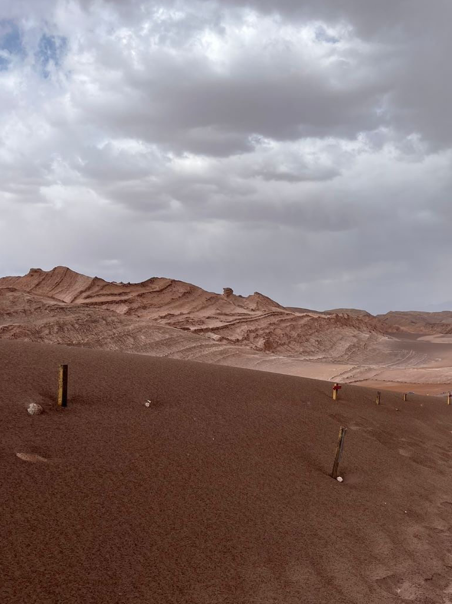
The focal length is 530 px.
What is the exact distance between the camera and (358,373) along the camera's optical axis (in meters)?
48.1

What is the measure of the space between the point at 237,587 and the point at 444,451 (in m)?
12.2

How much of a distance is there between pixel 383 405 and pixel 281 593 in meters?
14.4

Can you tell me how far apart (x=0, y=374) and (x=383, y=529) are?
26.8 feet

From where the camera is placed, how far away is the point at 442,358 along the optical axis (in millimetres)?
61278

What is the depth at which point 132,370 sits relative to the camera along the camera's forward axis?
46.2 feet

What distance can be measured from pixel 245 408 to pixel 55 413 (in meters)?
5.59

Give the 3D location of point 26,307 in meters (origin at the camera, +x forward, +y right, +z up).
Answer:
(48.71, -18.53, -0.54)

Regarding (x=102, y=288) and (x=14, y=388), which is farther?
(x=102, y=288)

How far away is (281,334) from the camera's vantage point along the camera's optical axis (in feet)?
203

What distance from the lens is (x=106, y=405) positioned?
1106 centimetres

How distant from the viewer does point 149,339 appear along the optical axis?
46299 millimetres

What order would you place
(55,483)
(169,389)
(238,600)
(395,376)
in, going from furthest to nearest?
(395,376)
(169,389)
(55,483)
(238,600)

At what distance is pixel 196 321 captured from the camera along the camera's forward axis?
62.1m

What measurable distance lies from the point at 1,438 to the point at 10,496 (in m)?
1.67

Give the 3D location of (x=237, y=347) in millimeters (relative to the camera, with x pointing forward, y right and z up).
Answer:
(51674, 1098, -4549)

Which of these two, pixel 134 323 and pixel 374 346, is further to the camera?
pixel 374 346

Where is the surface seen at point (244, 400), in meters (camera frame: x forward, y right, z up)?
(14.63, 0.51, -2.75)

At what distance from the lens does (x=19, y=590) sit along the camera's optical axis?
532 centimetres

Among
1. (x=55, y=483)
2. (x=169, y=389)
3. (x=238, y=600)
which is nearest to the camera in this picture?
(x=238, y=600)

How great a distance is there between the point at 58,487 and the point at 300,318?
198 feet

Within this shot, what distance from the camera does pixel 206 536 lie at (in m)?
7.44
